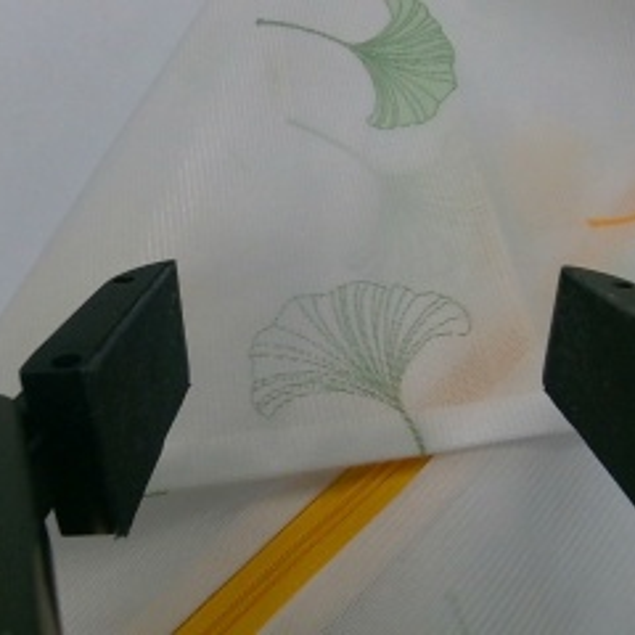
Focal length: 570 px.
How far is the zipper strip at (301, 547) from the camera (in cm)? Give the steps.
True size ≈ 1.2 cm
Edge pixels: (284, 529), (320, 567)
Apparent size = √((320 − 284)² + (567 − 529)²) = 52 px
Depth = focal length × true size ÷ apparent size = 570 × 1.2 ÷ 52 = 13.2 cm
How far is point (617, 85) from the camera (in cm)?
19.3
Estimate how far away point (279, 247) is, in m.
0.170
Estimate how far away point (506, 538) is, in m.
0.124
